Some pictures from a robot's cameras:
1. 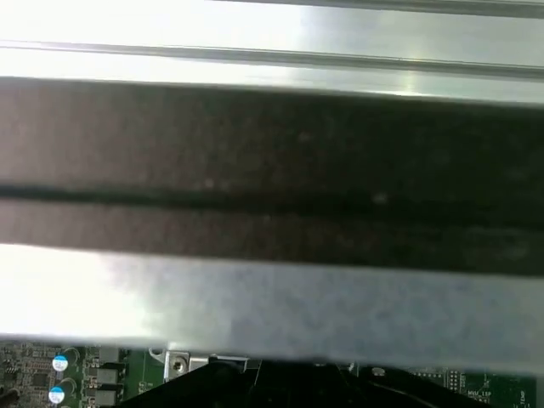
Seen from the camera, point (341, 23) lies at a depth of 7.9 inches.
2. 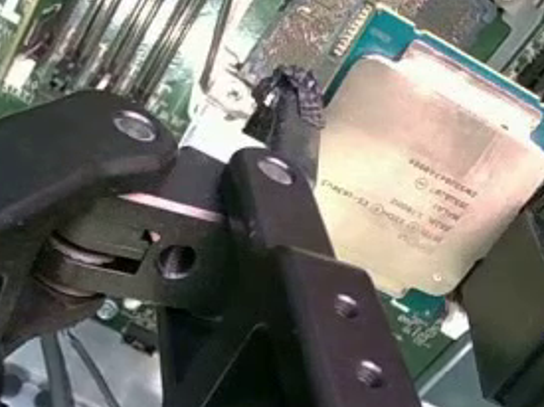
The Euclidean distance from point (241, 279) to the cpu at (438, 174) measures 2.4 inches.
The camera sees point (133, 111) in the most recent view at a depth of 4.5 inches.
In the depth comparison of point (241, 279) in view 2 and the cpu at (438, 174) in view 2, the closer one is point (241, 279) in view 2.
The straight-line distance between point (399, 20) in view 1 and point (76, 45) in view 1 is 7.5 inches.
